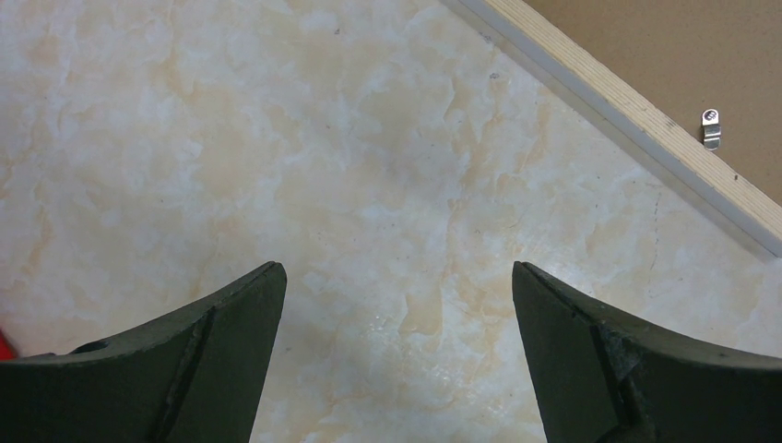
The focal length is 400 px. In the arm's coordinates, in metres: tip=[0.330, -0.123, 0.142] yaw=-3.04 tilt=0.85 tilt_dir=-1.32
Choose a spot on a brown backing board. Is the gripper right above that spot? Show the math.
Brown backing board: at (683, 47)
Spot straight below the gripper: (426, 244)
Offset right in the picture ≈ 0.151 m
Offset up in the picture ≈ 0.119 m
Picture right, in the arm's axes = (cos(yaw), sin(yaw)) = (cos(-3.04), sin(-3.04)) = (-0.995, -0.101)
Picture up, in the arm's axes = (-sin(yaw), cos(yaw)) = (0.101, -0.995)
Move = offset right × picture right + offset up × picture up = 0.151 × (-0.995, -0.101) + 0.119 × (0.101, -0.995) = (-0.138, -0.134) m
Goal = tip + move = (0.330, -0.123) + (-0.138, -0.134) = (0.192, -0.257) m
Distance to move = √((-0.138)² + (-0.134)²) = 0.192 m
Lined up (within 0.02 m)? 0.192 ≥ 0.02, so no
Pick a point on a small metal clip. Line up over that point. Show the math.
Small metal clip: at (710, 129)
Spot straight below the gripper: (426, 244)
Offset right in the picture ≈ 0.168 m
Offset up in the picture ≈ 0.072 m
Picture right, in the arm's axes = (cos(yaw), sin(yaw)) = (cos(-3.04), sin(-3.04)) = (-0.995, -0.101)
Picture up, in the arm's axes = (-sin(yaw), cos(yaw)) = (0.101, -0.995)
Move = offset right × picture right + offset up × picture up = 0.168 × (-0.995, -0.101) + 0.072 × (0.101, -0.995) = (-0.160, -0.089) m
Goal = tip + move = (0.330, -0.123) + (-0.160, -0.089) = (0.170, -0.212) m
Distance to move = √((-0.160)² + (-0.089)²) = 0.183 m
Lined up before moving (within 0.02 m)? 0.183 ≥ 0.02, so no
